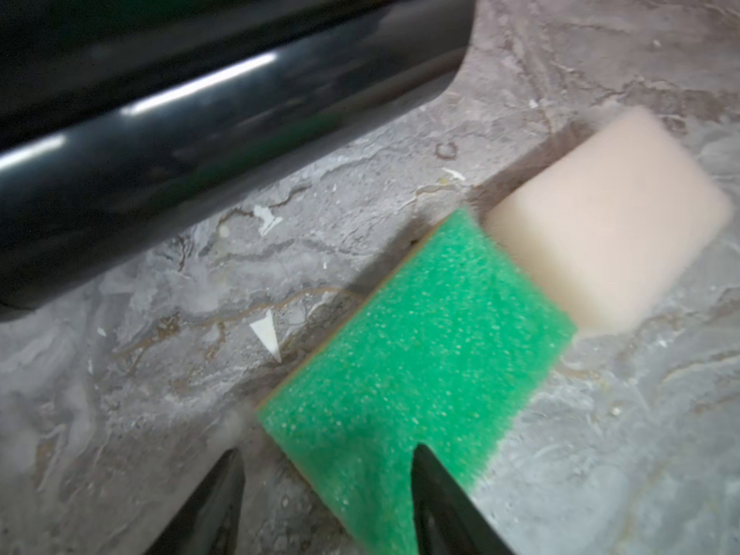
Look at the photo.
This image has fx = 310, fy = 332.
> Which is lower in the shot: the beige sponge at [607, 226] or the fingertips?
the fingertips
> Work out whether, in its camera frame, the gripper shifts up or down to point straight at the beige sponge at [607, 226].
up
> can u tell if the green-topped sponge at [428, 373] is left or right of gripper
right
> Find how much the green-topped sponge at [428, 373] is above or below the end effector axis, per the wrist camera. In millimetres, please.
10 up
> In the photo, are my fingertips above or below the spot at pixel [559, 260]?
below
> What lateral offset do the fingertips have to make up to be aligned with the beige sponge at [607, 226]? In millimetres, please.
125 to the right
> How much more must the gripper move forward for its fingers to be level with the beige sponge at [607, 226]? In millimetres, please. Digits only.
72
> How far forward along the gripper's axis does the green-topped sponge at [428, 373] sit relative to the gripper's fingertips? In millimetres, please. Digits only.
25
